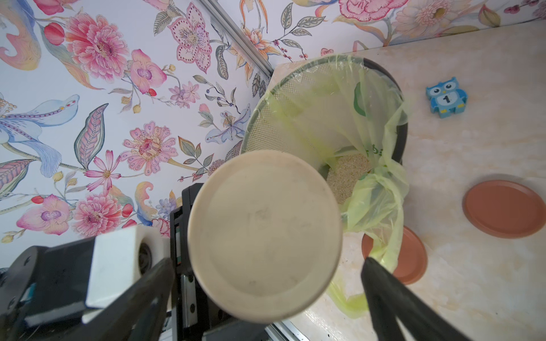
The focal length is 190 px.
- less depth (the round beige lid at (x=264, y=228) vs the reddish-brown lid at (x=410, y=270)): The round beige lid
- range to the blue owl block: 15 inches
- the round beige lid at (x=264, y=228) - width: 3 inches
